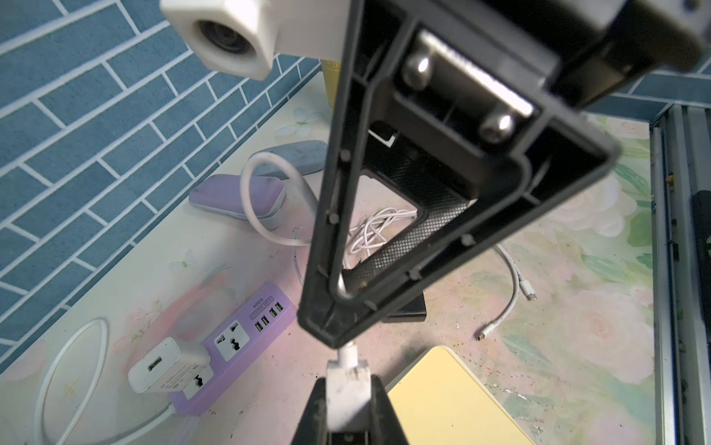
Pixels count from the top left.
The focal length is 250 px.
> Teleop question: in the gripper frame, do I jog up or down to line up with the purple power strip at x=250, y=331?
down
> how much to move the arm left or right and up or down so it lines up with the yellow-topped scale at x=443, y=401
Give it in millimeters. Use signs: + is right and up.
[91, -147]
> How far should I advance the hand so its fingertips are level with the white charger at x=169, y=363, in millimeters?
98
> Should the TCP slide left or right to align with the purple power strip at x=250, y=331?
left
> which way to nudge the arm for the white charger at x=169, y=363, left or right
left
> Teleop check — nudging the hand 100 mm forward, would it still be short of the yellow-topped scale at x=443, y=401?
no
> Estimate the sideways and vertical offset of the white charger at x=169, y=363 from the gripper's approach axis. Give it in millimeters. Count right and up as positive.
[-168, -117]
